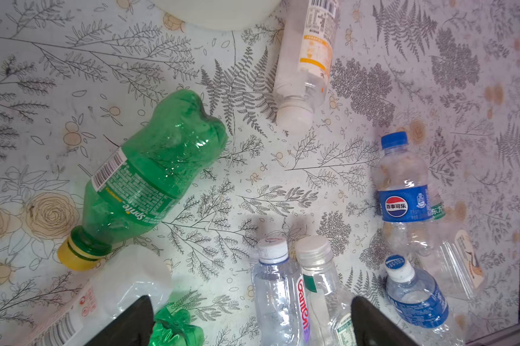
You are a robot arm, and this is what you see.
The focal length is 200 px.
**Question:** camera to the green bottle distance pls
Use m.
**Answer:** 0.149 meters

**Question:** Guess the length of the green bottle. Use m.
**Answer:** 0.140 meters

